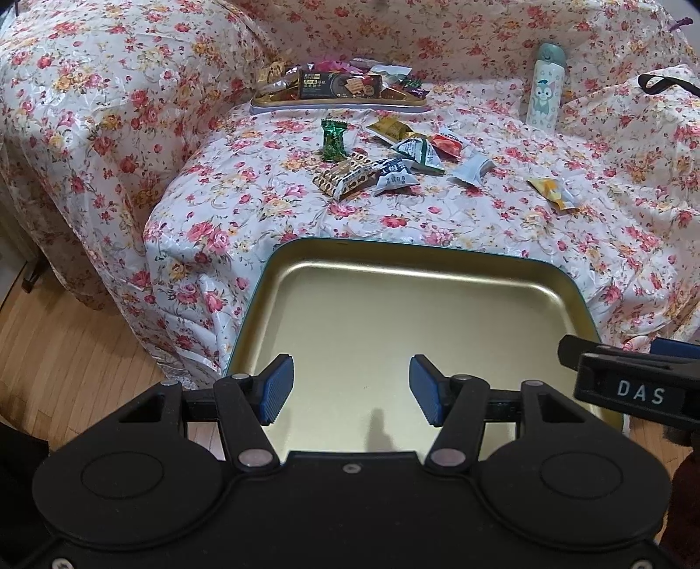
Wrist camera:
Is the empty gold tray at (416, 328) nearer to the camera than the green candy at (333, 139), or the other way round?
the empty gold tray
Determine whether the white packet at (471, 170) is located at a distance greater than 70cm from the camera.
nope
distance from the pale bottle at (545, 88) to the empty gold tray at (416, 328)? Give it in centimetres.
roughly 56.8cm
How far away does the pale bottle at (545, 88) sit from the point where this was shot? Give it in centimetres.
roughly 47.5cm
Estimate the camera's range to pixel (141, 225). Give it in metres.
roughly 0.399m
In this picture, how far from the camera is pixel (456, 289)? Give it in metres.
roughly 0.315m
